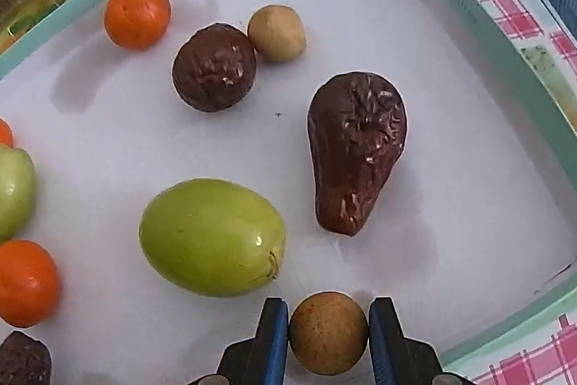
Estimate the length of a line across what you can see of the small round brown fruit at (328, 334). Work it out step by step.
Real size: about 2.7 cm
Edges: (328, 291), (328, 376)
Apparent size = 376 - 291 = 85 px
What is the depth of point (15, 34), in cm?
22.1
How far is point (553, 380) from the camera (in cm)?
12.3
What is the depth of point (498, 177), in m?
0.144
